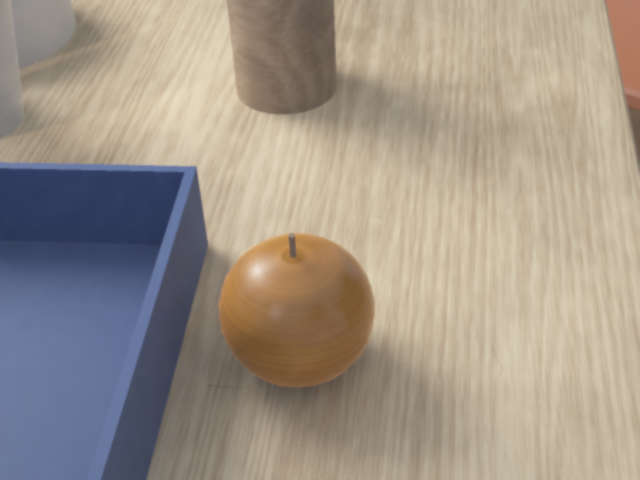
Prompt: I'd like the distance from the camera to the spot at (247, 74).
Response: 52.8 centimetres

Prompt: How far is it from the spot at (630, 64) over to the spot at (311, 362)?
Response: 117.2 centimetres

Prompt: I need the actual distance from the spot at (247, 74) to the spot at (219, 50), not the on-screen one.
Response: 7.3 centimetres

Prompt: Quick one: depth of the spot at (630, 64)?
Response: 139.5 centimetres

